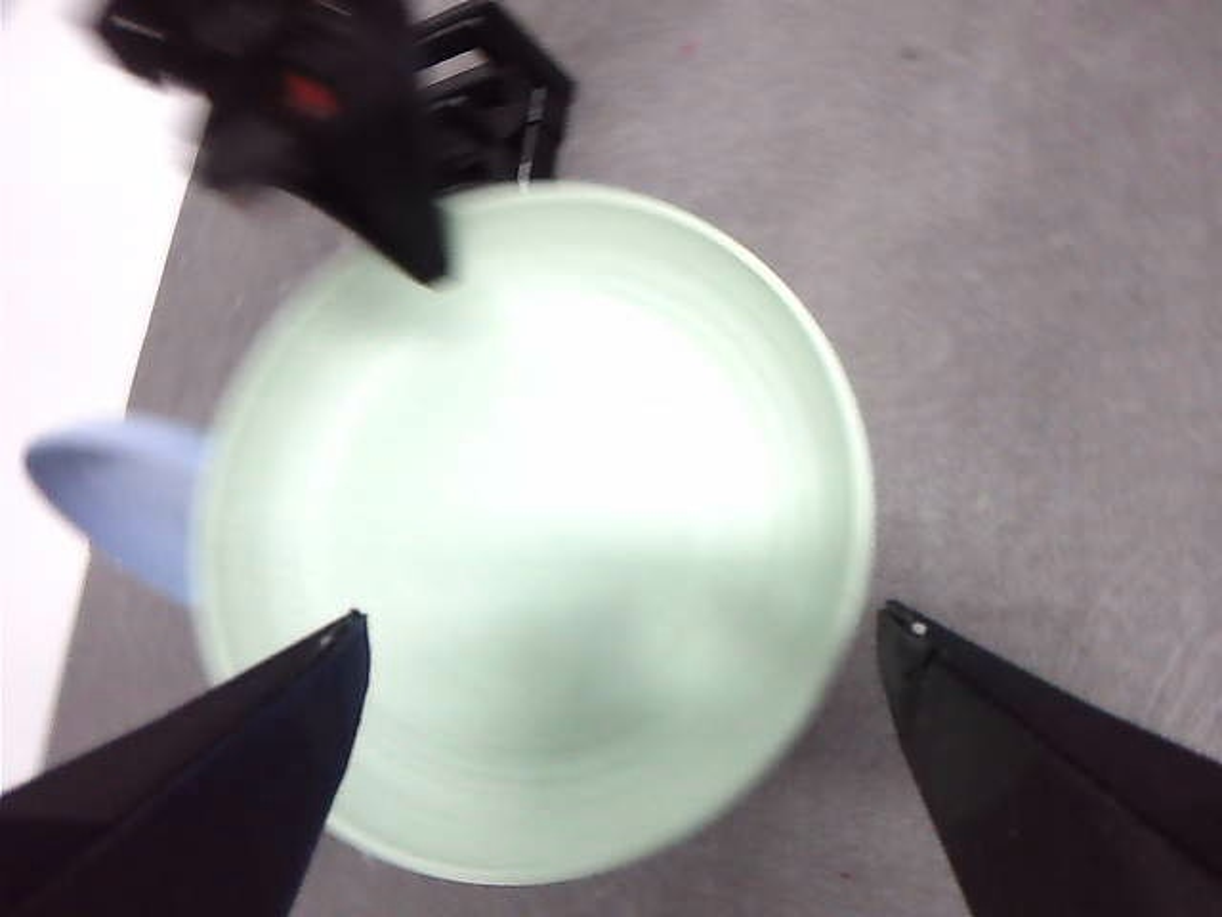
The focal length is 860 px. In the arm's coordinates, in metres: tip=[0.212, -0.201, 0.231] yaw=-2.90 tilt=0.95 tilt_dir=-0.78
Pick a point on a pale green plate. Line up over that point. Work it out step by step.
Pale green plate: at (575, 463)
Spot straight below the gripper: (1009, 745)
Error right in the image: about -0.081 m
Error up in the image: about 0.079 m
Image right, in the arm's axes = (cos(yaw), sin(yaw)) = (cos(-2.90), sin(-2.90)) = (-0.971, -0.239)
Image up, in the arm's axes = (-sin(yaw), cos(yaw)) = (0.239, -0.971)
Move = error right * image right + error up * image up = -0.081 * (-0.971, -0.239) + 0.079 * (0.239, -0.971) = (0.098, -0.057) m
New position = tip + move = (0.212, -0.201) + (0.098, -0.057) = (0.310, -0.258) m
Length of the move = sqrt(0.098^2 + (-0.057)^2) = 0.113 m
Lined up already (within 0.02 m)? 0.113 >= 0.02, so no
